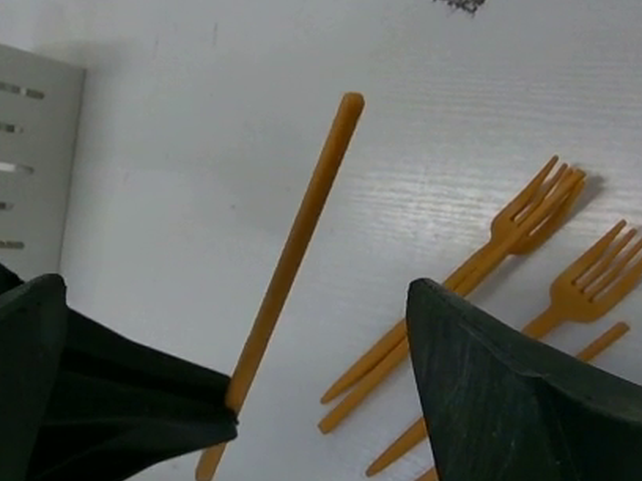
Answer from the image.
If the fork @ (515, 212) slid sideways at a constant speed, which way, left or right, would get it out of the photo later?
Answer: Left
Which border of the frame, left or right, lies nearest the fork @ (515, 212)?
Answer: Right
